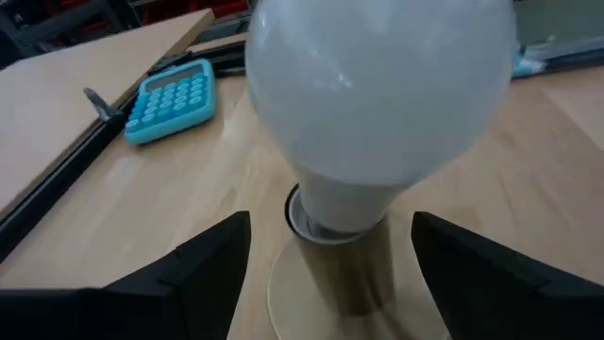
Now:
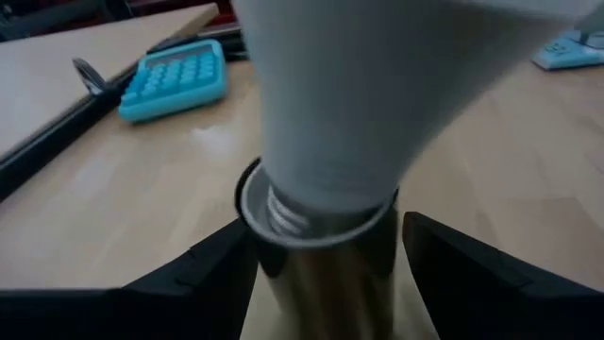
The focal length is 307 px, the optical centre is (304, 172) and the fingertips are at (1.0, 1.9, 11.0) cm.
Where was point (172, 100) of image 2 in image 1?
[168, 124]
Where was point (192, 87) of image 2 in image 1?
[185, 112]
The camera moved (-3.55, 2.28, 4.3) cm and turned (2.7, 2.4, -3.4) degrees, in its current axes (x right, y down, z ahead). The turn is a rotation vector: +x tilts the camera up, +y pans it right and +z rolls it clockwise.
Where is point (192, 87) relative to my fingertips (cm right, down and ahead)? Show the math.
In image 1: (185, 112)
Lens distortion: small
With the camera's turn undone = (185, 112) rotated by (-2.7, -2.4, 3.4) degrees = (174, 119)
Disparity in y = 119 − 87 = 32 px
Pixels from centre = 119 − 172 = -53 px
Depth = (focal length × move down − pixels from centre × move ahead) / disparity = (307 × 2.28 − (-53) × 4.3) / 32 = (699.96 − (-227.9)) / 32 = 927.86 / 32 = 29.0 cm
Right of the camera = (x − centre x) × depth / focal length = (192 − 304) × 29.0 / 307 = -10.6 cm
Down from the camera = (y − centre y) × depth / focal length = (87 − 172) × 29.0 / 307 = -8.0 cm
Offset = (right, down, depth) − fingertips = (-10.6, -8.0, 29.0) − (1.0, 1.9, 11.0) = (-11.6, -9.9, 18.0) cm
Is that point where the fingertips would close? no
